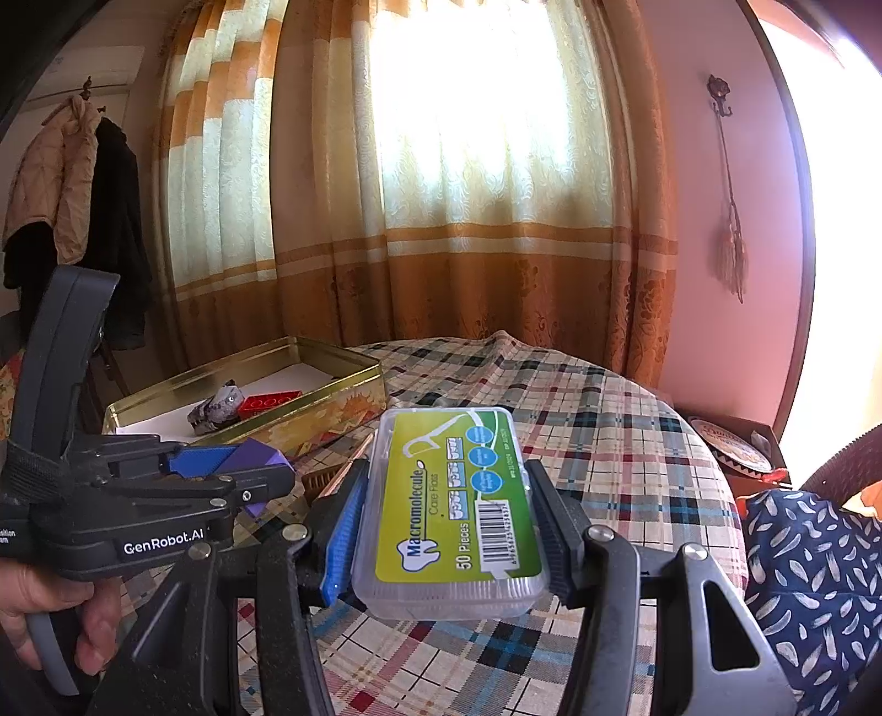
To stop the green label at (455,520) from being pushed sideways into the purple block at (252,453), which side of the green label at (455,520) should a stopper go on, left or right, as the camera sees it?
a. right
b. left
Answer:
b
To shift the view from the green label at (455,520) toward the purple block at (252,453), should the camera pan right or left?
a. left
b. right
Answer:
a
